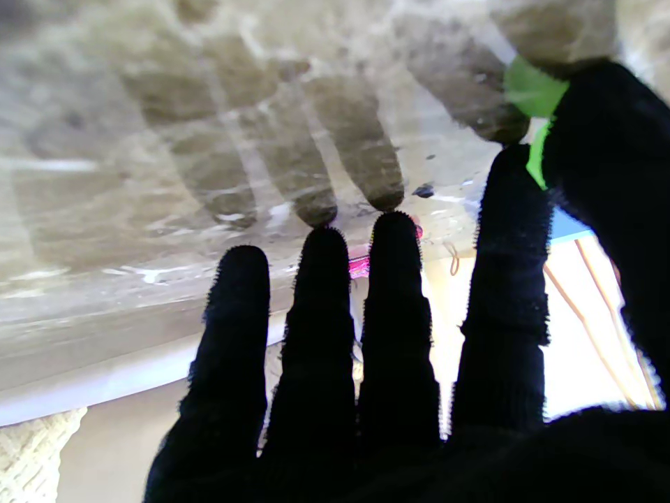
**How far off is the small green candy seen at (x=530, y=95) from whoever took this picture?
1: 7 centimeters 2: 2 centimeters 3: 4 centimeters 4: 1 centimeter**
1

**How far would I have to move to get from the small green candy seen at (x=530, y=95) to the spot at pixel (x=17, y=426) in a straight line?
1: 328 centimeters 2: 150 centimeters 3: 68 centimeters**
3

**Can you tell me whether the spot at pixel (x=485, y=61) or the spot at pixel (x=17, y=426) is closer to the camera?
1: the spot at pixel (x=485, y=61) 2: the spot at pixel (x=17, y=426)**
1

**Along the viewing direction, how far away is the spot at pixel (x=651, y=83)?
1: 16 centimeters 2: 8 centimeters 3: 11 centimeters**
2

**Say the depth of the spot at pixel (x=112, y=234).
1: 10 centimeters 2: 21 centimeters**
1

**Depth of the spot at pixel (x=384, y=198) from the viewer?
1: 8 centimeters 2: 28 centimeters 3: 12 centimeters 4: 18 centimeters**
3

**The spot at pixel (x=299, y=196) — depth?
1: 10 centimeters 2: 19 centimeters 3: 3 centimeters 4: 6 centimeters**
1

